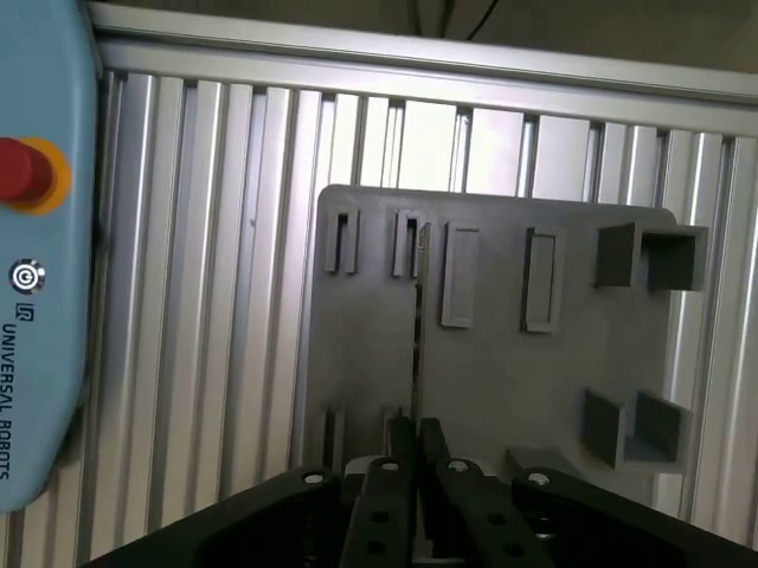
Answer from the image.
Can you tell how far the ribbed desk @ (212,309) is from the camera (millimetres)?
about 271 mm

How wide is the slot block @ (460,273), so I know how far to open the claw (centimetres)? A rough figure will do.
about 2 cm

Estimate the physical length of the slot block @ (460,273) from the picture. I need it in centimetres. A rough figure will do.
about 6 cm

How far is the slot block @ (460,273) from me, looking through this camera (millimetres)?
about 258 mm

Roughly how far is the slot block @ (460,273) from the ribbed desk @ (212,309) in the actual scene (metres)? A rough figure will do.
about 0.14 m

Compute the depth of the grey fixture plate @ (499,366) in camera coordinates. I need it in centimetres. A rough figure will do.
about 27 cm

